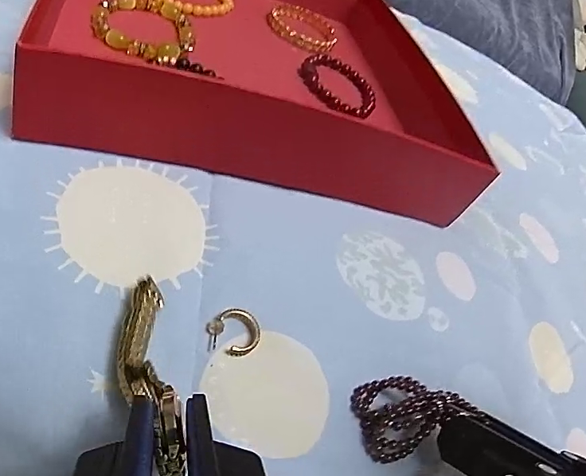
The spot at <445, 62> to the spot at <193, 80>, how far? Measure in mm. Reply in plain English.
Roughly 402mm.
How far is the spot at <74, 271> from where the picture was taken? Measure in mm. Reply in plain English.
Close to 158mm.
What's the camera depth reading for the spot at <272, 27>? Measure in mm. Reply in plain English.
I'd estimate 345mm.
